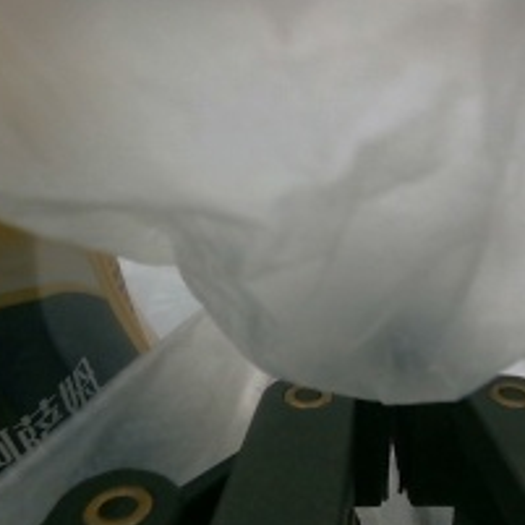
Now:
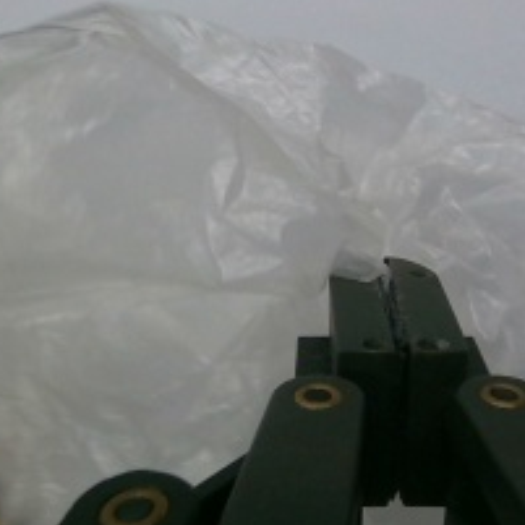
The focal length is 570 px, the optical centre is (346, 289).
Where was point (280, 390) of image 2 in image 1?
on the gripper
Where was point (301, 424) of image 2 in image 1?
on the gripper
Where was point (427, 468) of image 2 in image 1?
on the gripper
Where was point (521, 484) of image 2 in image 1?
on the gripper
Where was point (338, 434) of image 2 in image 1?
on the gripper
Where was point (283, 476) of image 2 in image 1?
on the gripper
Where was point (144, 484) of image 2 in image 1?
on the gripper
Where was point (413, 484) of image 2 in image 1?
on the gripper
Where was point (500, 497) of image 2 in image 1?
on the gripper
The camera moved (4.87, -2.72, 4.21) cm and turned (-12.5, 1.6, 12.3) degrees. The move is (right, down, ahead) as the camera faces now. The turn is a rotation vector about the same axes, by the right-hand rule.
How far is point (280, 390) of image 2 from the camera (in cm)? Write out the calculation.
Match in image 1: it moves with the camera, so can't triangulate
Depth ≈ 7.6 cm
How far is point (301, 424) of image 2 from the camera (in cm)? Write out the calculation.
Match in image 1: it moves with the camera, so can't triangulate
Depth ≈ 7.0 cm
